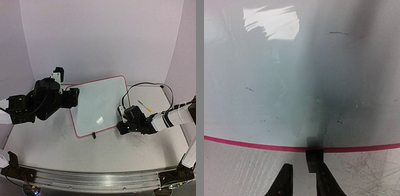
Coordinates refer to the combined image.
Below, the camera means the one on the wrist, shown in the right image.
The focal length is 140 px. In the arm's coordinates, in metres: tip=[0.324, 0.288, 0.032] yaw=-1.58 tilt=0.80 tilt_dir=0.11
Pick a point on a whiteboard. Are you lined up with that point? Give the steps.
Whiteboard: at (298, 81)
Where the gripper would land, going straight down: (307, 166)
Gap right in the image ≈ 0.000 m
Gap up in the image ≈ 0.050 m
Image right, in the arm's axes = (cos(yaw), sin(yaw)) = (cos(-1.58), sin(-1.58)) = (-0.009, -1.000)
Image up, in the arm's axes = (-sin(yaw), cos(yaw)) = (1.000, -0.009)
Move = gap right × image right + gap up × image up = 0.000 × (-0.009, -1.000) + 0.050 × (1.000, -0.009) = (0.050, 0.000) m
Goal = tip + move = (0.324, 0.288) + (0.050, 0.000) = (0.374, 0.288) m
Distance to move = √(0.050² + 0.000²) = 0.050 m
Lined up (within 0.02 m)? 0.050 ≥ 0.02, so no
